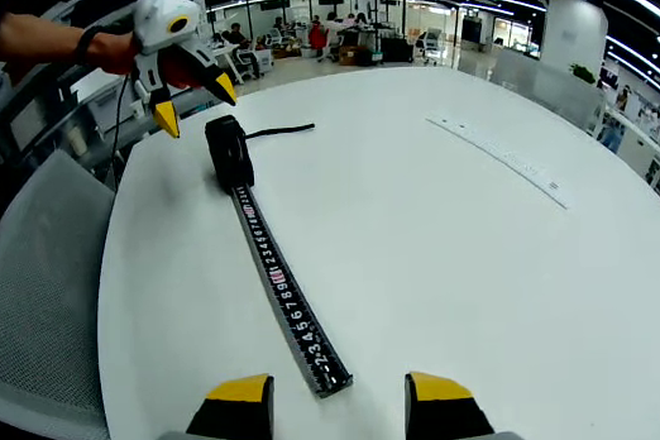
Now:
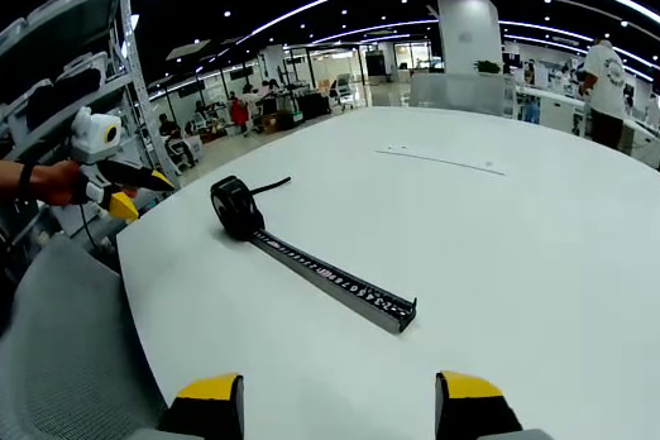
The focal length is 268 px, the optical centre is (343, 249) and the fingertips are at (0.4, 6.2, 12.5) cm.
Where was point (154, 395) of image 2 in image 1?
[95, 356]
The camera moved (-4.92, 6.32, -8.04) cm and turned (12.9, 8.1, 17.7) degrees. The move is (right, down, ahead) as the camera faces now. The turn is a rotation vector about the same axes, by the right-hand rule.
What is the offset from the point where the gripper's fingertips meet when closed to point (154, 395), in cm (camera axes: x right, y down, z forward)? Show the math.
Match in image 1: (95, 356)
Lens distortion: too large to triangulate
Estimated depth ≈ 21.0 cm
Right of the camera ≈ -20.9 cm
Down from the camera ≈ 16.2 cm
From the fingertips = (right, down, depth) - fingertips = (-20.9, 16.2, 21.0) - (0.4, 6.2, 12.5) = (-21.3, 10.0, 8.5) cm
If I closed now, would that point be between the fingertips? no
